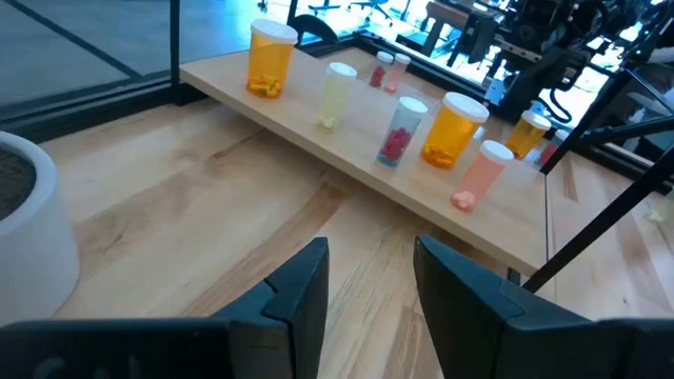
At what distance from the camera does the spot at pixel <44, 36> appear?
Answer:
2.070 m
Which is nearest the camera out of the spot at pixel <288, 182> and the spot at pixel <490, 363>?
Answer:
The spot at pixel <490, 363>
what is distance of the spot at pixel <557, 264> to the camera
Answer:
0.256 m
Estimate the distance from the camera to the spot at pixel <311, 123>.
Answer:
0.338 m
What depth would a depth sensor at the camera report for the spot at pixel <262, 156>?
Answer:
0.350 m
